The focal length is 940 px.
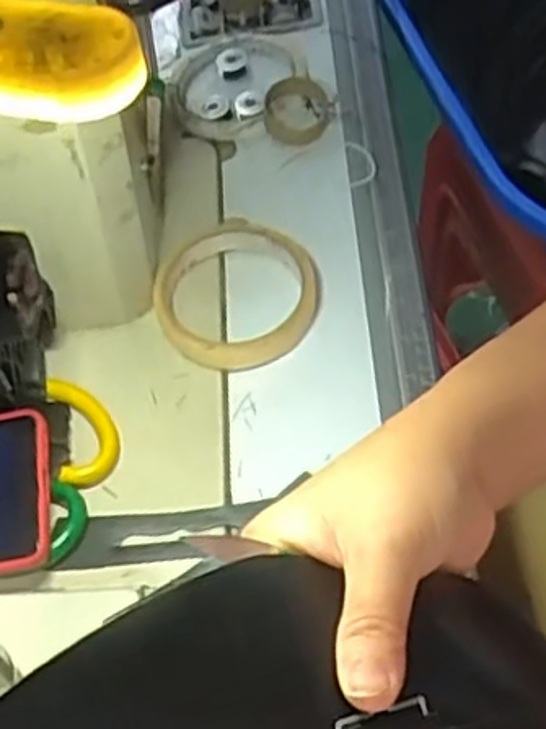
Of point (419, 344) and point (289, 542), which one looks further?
point (419, 344)

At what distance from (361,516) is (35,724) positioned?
114 mm

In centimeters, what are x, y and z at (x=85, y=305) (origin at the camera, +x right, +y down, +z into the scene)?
(-10.4, -3.2, 52.1)

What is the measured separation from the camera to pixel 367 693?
258 mm

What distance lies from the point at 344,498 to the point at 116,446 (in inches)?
7.94

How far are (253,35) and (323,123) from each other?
109 millimetres

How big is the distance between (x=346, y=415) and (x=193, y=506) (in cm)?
9.2

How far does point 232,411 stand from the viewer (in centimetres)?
50.2

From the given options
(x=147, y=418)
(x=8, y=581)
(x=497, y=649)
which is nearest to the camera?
(x=497, y=649)

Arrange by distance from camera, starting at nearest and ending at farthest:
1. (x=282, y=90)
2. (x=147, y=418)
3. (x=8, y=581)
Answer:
(x=8, y=581)
(x=147, y=418)
(x=282, y=90)

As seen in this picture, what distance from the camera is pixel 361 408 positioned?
19.17 inches

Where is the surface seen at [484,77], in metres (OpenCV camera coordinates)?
(0.173, -0.234, 0.767)

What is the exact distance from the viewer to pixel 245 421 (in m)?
0.495

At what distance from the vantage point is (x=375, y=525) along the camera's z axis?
0.291 metres

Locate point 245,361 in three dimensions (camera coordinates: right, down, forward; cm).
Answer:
(-1.5, -0.2, 50.4)

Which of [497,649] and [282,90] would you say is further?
[282,90]

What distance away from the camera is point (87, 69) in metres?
0.214

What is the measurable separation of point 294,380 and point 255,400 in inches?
1.02

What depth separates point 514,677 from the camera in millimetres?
304

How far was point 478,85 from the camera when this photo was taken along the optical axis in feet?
2.514

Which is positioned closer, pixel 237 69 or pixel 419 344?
pixel 419 344

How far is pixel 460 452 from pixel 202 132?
0.368 metres

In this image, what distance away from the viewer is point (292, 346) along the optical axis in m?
0.515
